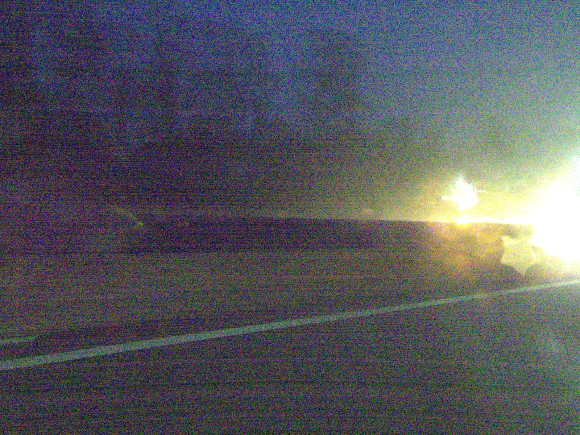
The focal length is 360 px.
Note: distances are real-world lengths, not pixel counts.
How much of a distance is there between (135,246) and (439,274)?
6.64m

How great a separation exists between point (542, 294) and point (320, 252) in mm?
4910

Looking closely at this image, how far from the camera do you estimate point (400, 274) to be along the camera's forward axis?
26.0 ft

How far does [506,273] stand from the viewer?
970 cm

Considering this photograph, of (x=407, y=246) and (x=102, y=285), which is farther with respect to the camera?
(x=407, y=246)

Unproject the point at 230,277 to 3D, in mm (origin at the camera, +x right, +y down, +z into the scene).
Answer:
(-1017, 995, 6173)

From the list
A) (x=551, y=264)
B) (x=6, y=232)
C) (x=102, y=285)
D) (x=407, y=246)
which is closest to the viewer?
(x=102, y=285)

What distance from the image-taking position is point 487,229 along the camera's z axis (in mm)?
11735

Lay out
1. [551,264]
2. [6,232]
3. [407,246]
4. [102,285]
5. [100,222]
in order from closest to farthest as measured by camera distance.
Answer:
1. [102,285]
2. [6,232]
3. [100,222]
4. [407,246]
5. [551,264]

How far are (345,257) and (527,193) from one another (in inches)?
1639

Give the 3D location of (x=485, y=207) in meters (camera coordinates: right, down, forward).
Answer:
(19.81, -0.96, 35.03)

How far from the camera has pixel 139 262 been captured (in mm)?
5533

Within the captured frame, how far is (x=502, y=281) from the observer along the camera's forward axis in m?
9.19

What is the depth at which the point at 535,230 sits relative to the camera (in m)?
13.4

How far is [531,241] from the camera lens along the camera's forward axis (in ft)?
35.0

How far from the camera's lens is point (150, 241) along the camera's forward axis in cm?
639

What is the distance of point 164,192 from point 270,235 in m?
35.8

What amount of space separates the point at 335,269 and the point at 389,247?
5.15ft

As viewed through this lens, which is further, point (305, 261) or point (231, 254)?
point (305, 261)

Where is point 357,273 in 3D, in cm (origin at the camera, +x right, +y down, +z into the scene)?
(142, 113, 741)

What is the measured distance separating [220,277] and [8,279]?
2.74 metres

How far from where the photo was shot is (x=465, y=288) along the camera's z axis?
294 inches

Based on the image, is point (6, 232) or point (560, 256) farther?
point (560, 256)
